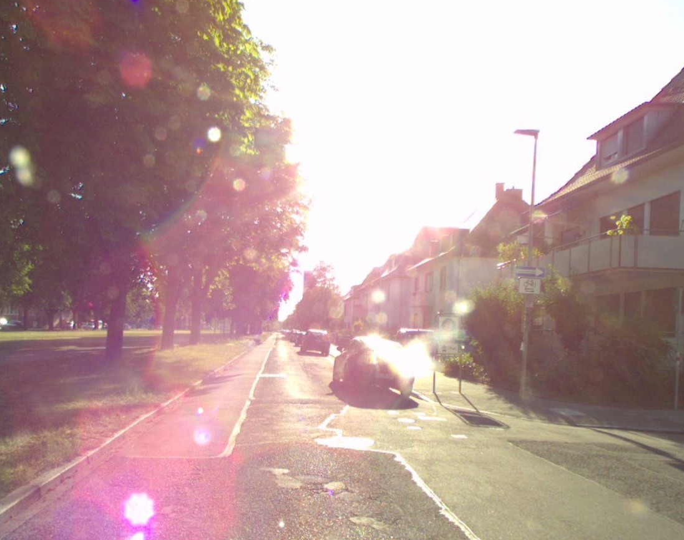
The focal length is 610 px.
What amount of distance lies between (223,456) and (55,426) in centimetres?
267

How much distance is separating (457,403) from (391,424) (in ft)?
18.4

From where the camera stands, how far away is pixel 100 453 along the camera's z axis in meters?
7.12

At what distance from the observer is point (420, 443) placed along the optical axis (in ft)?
27.3

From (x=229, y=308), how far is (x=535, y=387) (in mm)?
44047

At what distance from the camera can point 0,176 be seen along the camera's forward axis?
8111mm

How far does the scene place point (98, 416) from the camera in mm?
8717

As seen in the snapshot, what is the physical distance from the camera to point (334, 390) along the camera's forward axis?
15.5 m

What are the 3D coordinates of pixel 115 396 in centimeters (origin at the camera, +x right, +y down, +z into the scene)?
(-442, 241, 1103)

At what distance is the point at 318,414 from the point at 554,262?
13.4m

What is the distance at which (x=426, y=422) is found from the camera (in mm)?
10491

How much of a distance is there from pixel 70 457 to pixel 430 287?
4374 centimetres

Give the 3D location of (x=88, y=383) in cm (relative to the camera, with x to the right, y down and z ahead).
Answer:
(-562, 245, 1249)

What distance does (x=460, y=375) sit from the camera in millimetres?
23251

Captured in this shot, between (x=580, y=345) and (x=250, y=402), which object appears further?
(x=580, y=345)

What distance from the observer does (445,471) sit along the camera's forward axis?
259 inches

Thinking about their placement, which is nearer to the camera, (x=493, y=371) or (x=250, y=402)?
(x=250, y=402)

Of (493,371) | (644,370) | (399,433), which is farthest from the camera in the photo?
(493,371)

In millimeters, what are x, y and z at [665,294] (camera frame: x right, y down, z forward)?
(9376, 832, 19508)

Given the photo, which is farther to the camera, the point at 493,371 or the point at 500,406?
the point at 493,371

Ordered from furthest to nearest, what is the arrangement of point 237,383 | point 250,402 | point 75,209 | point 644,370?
1. point 237,383
2. point 644,370
3. point 75,209
4. point 250,402

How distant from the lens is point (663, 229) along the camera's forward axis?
19.8 meters

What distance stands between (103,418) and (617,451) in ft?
24.1
